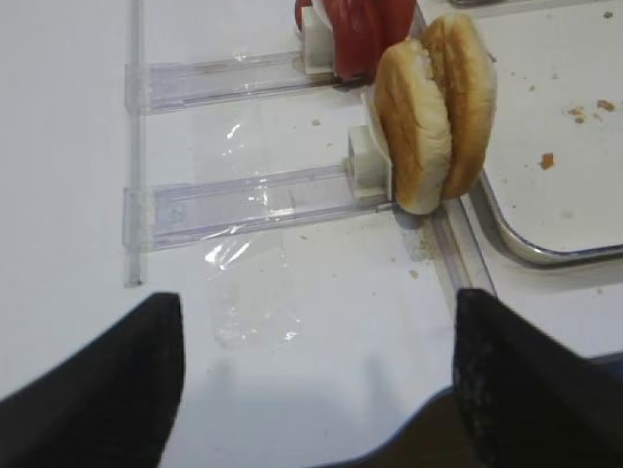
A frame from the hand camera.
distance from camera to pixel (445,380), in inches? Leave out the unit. 10.9
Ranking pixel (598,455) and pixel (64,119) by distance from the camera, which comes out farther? pixel (64,119)
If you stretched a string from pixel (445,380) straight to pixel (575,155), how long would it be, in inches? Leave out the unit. 6.4
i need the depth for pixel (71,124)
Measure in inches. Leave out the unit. 14.2
